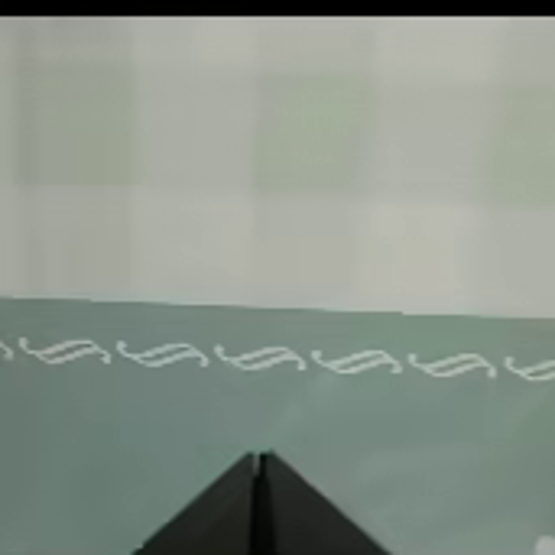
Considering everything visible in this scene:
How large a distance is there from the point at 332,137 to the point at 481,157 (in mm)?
55

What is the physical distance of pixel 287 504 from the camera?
0.15m

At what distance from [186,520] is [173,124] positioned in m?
0.16

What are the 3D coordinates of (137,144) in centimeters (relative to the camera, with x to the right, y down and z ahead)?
(-5.0, -4.7, 26.7)

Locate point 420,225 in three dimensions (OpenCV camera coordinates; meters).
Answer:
(0.053, -0.019, 0.280)

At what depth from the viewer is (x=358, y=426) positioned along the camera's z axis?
292 millimetres

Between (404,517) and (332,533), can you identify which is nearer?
(332,533)

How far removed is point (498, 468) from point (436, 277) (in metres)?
0.08

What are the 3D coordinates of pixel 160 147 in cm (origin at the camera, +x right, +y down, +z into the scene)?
(-4.2, -4.6, 26.8)

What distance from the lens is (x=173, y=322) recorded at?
28.1 cm

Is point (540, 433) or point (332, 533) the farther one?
point (540, 433)

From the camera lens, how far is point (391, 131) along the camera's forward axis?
0.27 meters

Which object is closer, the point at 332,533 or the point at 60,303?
the point at 332,533

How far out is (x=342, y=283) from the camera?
281 mm

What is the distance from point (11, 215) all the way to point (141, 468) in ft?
0.36

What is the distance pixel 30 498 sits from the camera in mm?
289

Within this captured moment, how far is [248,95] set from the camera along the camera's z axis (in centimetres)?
26.7

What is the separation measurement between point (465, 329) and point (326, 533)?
165 mm

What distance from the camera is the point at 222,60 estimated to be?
264 mm

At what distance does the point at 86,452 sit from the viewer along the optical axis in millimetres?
287

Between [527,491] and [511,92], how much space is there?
15.7 cm
